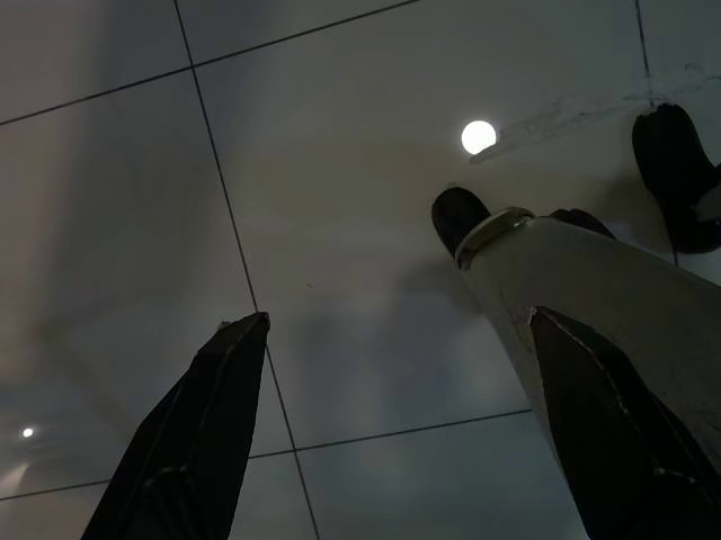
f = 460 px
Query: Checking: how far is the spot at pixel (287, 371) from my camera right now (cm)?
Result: 68.2 cm
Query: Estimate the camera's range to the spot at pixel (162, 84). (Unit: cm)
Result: 62.3 cm
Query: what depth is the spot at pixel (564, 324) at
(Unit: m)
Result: 0.098 m
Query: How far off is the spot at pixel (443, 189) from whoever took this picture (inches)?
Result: 24.4 in
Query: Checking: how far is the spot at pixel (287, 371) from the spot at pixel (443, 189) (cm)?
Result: 34.5 cm
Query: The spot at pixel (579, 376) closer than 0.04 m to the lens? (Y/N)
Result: N
